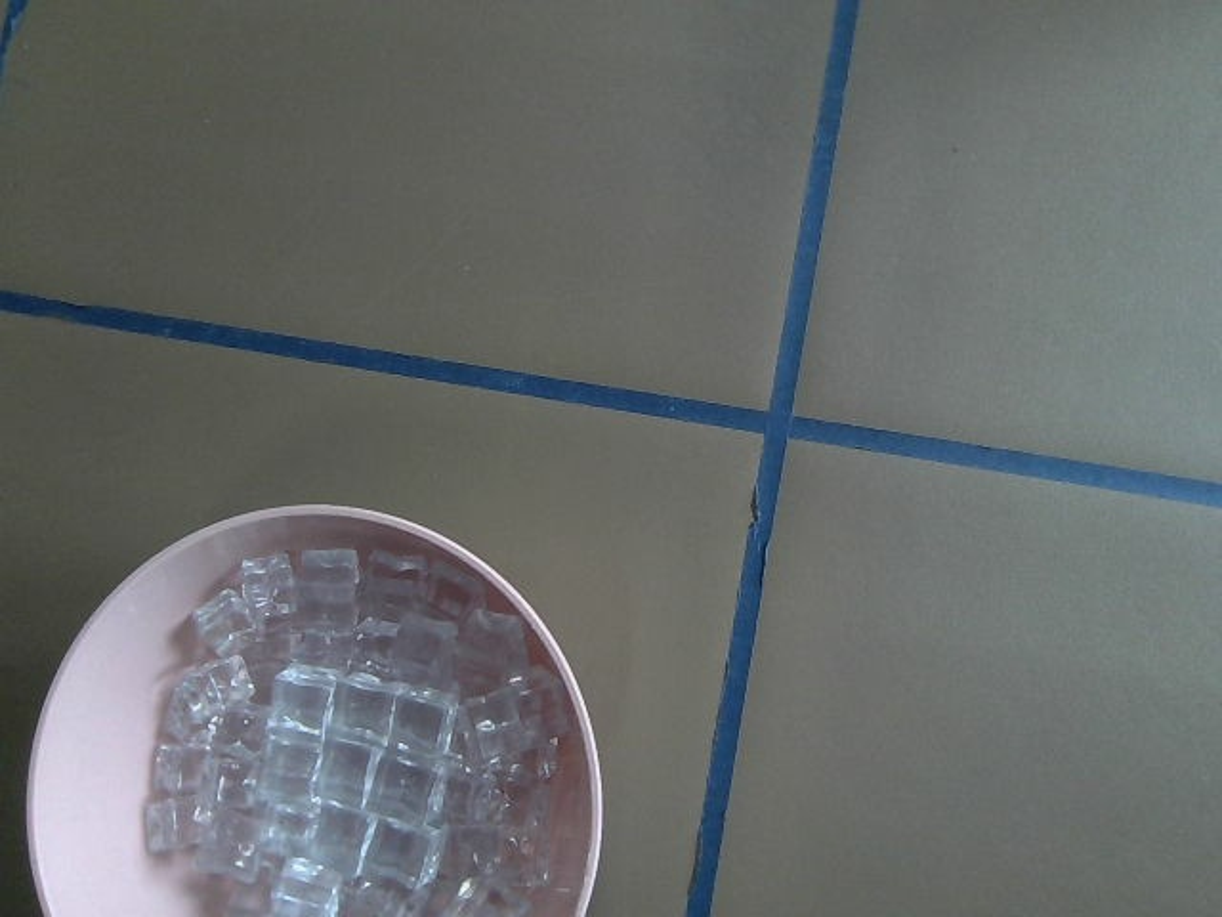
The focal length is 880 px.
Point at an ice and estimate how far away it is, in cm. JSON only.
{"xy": [222, 621], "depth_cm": 35.3}
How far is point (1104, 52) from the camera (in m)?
0.40
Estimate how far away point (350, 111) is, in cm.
42.0
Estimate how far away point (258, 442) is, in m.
0.41
